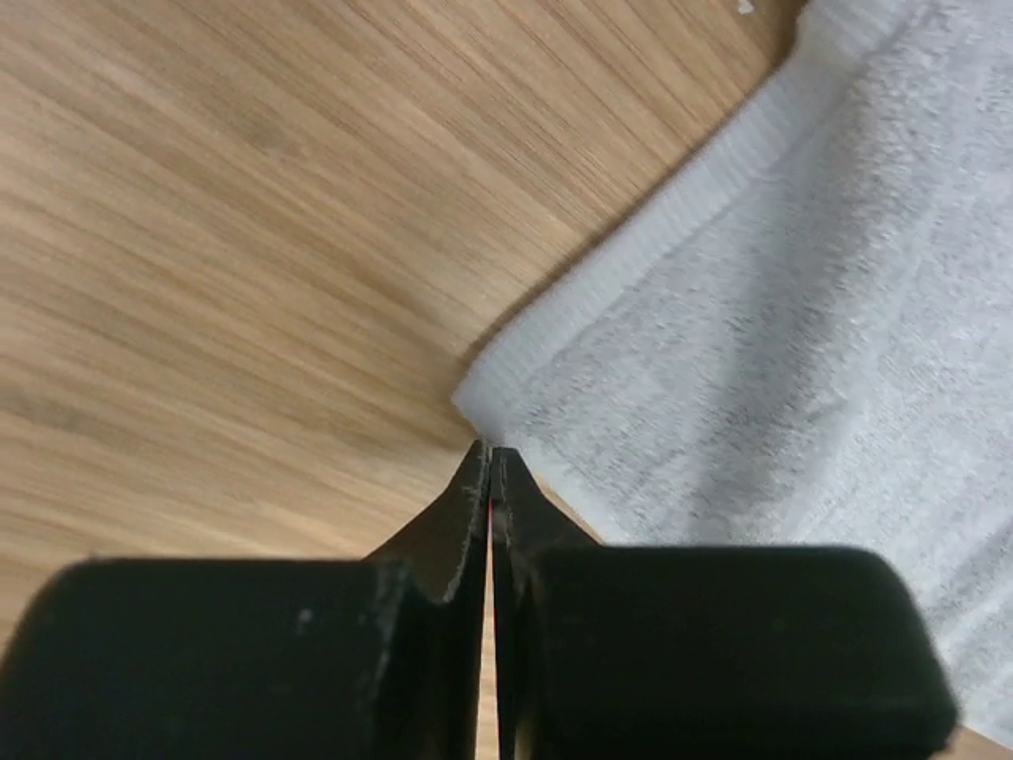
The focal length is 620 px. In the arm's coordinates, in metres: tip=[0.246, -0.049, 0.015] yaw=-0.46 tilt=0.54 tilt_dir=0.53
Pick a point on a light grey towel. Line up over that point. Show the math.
Light grey towel: pixel (776, 363)
Spot straight below the gripper: (486, 446)
Gap right in the picture ≈ 0.081 m
Gap up in the picture ≈ 0.014 m
Picture right, in the arm's axes = (cos(yaw), sin(yaw)) = (cos(-0.46), sin(-0.46)) = (0.896, -0.444)
Picture up, in the arm's axes = (-sin(yaw), cos(yaw)) = (0.444, 0.896)
Move = gap right × picture right + gap up × picture up = 0.081 × (0.896, -0.444) + 0.014 × (0.444, 0.896) = (0.079, -0.023) m
New position = tip + move = (0.246, -0.049) + (0.079, -0.023) = (0.325, -0.072) m
Distance to move = √(0.079² + (-0.023)²) = 0.082 m
Lined up already (within 0.02 m)? 0.082 ≥ 0.02, so no
